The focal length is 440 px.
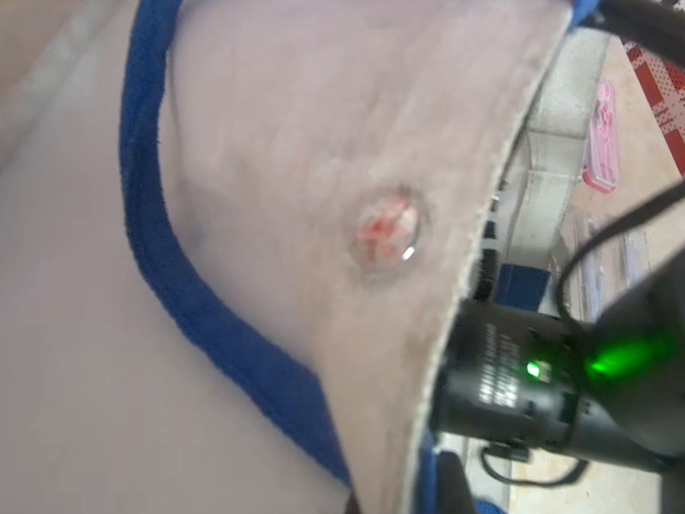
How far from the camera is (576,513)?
1.255 feet

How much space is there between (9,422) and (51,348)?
0.128ft

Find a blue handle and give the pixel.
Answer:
(152, 126)

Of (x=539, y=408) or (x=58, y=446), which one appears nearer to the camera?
(x=539, y=408)

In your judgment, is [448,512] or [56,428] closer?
[448,512]

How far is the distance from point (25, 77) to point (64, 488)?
9.43 inches

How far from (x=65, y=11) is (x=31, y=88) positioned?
6.9 centimetres

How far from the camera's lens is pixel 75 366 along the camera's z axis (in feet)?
0.954

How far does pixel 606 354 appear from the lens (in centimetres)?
14.4

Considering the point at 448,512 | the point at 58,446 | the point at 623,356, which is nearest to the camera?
the point at 448,512

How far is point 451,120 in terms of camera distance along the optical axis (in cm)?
6.7

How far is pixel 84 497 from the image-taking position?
27.7 centimetres

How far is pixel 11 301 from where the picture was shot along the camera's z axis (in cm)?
28.8

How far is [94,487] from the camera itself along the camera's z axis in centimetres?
28.0

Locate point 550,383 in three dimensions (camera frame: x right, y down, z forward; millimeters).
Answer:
(82, 46, 165)

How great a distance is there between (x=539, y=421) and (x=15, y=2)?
1.347ft

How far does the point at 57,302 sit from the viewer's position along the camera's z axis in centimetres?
29.5

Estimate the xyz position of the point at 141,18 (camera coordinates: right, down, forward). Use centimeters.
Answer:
(-5.3, -6.1, 12.4)
